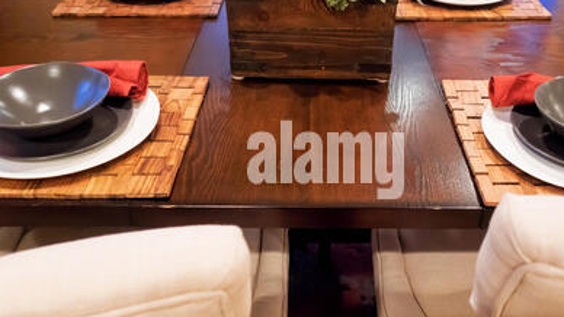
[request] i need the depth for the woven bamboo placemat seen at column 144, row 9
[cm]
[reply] 206.0 cm
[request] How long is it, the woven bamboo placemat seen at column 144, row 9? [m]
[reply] 0.423 m
